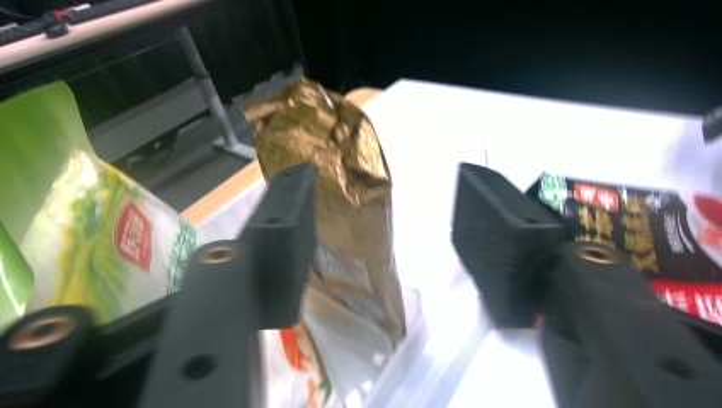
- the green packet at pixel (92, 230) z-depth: 12.9 cm
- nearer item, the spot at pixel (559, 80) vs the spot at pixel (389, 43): the spot at pixel (559, 80)
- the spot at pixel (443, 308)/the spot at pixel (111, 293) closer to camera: the spot at pixel (111, 293)
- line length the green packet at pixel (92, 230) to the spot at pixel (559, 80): 111.8 cm
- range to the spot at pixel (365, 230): 15.7 cm
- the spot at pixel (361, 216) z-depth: 15.2 cm
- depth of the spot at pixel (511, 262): 8.0 cm
